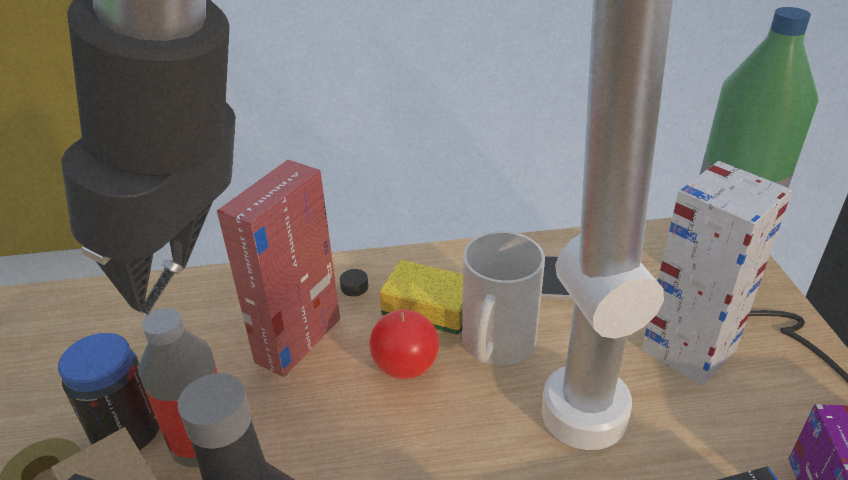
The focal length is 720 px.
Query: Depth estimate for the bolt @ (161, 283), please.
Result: The picture puts the bolt @ (161, 283) at a depth of 0.450m.
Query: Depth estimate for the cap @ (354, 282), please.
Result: The picture puts the cap @ (354, 282) at a depth of 0.822m.
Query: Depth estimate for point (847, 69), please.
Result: The picture puts point (847, 69) at a depth of 2.650m.
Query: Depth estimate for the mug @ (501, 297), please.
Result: The picture puts the mug @ (501, 297) at a depth of 0.679m.
